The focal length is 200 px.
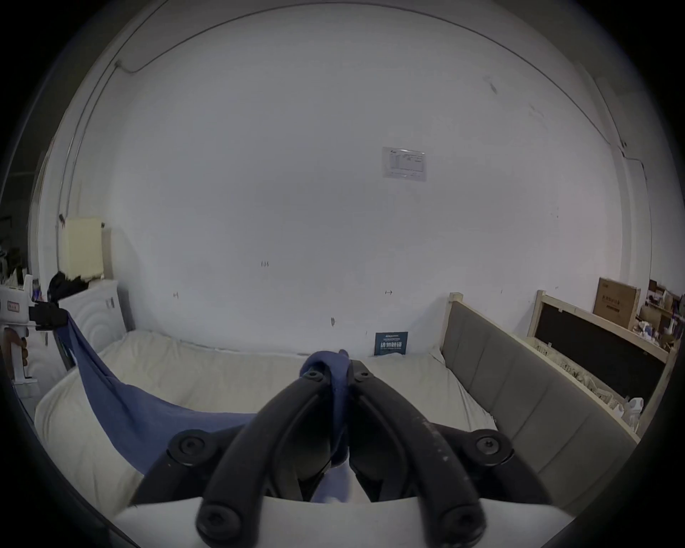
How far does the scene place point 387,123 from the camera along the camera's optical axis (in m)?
0.837

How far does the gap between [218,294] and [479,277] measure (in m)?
1.470

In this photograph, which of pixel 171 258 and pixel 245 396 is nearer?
pixel 245 396

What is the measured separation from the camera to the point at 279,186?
893 mm

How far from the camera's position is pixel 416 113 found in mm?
821

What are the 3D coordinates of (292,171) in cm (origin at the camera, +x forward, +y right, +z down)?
(88.1, -24.6, -49.8)

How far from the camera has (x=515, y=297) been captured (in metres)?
1.014

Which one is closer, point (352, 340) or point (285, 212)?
point (285, 212)

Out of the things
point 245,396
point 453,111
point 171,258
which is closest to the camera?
point 245,396

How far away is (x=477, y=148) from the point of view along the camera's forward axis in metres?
0.853

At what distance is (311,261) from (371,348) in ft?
1.838

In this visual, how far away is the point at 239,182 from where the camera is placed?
88.2 centimetres

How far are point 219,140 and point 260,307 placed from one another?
3.185 feet

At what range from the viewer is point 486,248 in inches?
37.76

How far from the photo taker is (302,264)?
0.962 metres

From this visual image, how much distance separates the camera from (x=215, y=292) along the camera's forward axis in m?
0.979

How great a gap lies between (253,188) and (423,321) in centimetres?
112.1

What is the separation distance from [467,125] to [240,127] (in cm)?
128.7

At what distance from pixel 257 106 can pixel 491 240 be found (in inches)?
60.04

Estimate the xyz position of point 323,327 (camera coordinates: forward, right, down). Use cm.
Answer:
(101.9, -10.0, 27.3)

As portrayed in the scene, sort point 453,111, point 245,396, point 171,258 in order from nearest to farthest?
point 245,396 → point 453,111 → point 171,258

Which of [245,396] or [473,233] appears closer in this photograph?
[245,396]

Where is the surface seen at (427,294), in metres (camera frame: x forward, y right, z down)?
(0.998, 0.441, 0.104)
